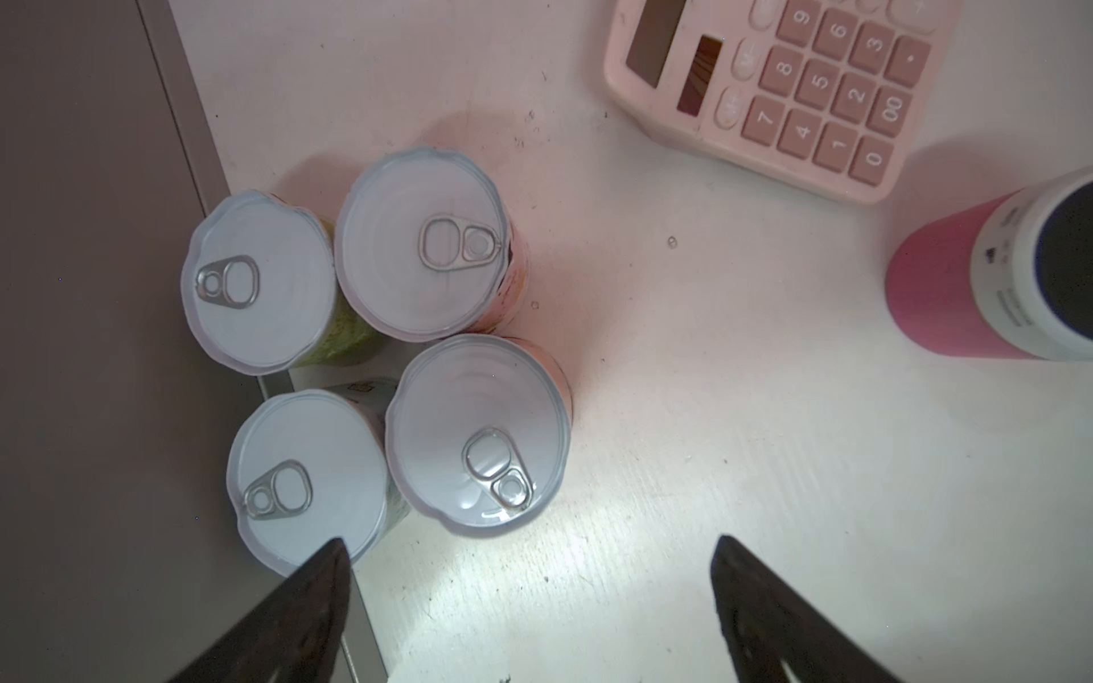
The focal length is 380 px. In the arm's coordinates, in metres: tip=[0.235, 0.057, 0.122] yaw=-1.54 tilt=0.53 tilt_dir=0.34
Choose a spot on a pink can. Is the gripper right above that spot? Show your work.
Pink can: at (430, 252)
Where the gripper would land: (545, 485)
Gap right in the image ≈ -0.046 m
Gap up in the image ≈ 0.086 m
Image right, in the arm's axes = (cos(yaw), sin(yaw)) = (cos(-1.54), sin(-1.54)) = (0.031, -1.000)
Image up, in the arm's axes = (-sin(yaw), cos(yaw)) = (1.000, 0.031)
Move = gap right × image right + gap up × image up = -0.046 × (0.031, -1.000) + 0.086 × (1.000, 0.031) = (0.085, 0.049) m
Goal = tip + move = (0.235, 0.057) + (0.085, 0.049) = (0.320, 0.106) m
Distance to move = √(0.085² + 0.049²) = 0.098 m
Lined up (within 0.02 m)? 0.098 ≥ 0.02, so no
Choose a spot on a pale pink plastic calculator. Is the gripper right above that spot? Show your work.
Pale pink plastic calculator: at (783, 86)
Where the gripper would land: (545, 485)
Gap right in the image ≈ 0.104 m
Gap up in the image ≈ 0.160 m
Image right, in the arm's axes = (cos(yaw), sin(yaw)) = (cos(-1.54), sin(-1.54)) = (0.031, -1.000)
Image up, in the arm's axes = (-sin(yaw), cos(yaw)) = (1.000, 0.031)
Move = gap right × image right + gap up × image up = 0.104 × (0.031, -1.000) + 0.160 × (1.000, 0.031) = (0.163, -0.099) m
Goal = tip + move = (0.235, 0.057) + (0.163, -0.099) = (0.398, -0.042) m
Distance to move = √(0.163² + (-0.099)²) = 0.191 m
Lined up (within 0.02 m)? 0.191 ≥ 0.02, so no
